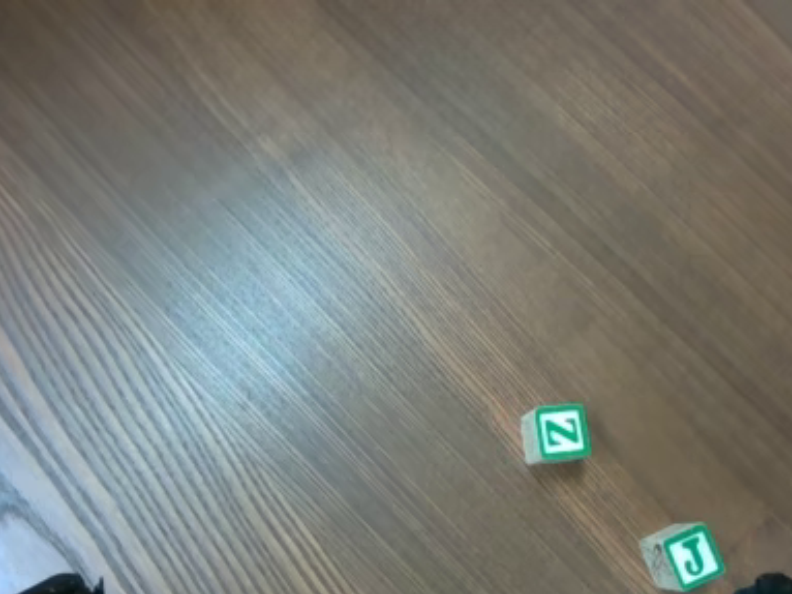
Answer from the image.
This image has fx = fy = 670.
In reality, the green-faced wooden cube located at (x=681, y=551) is 0.040 m wide.
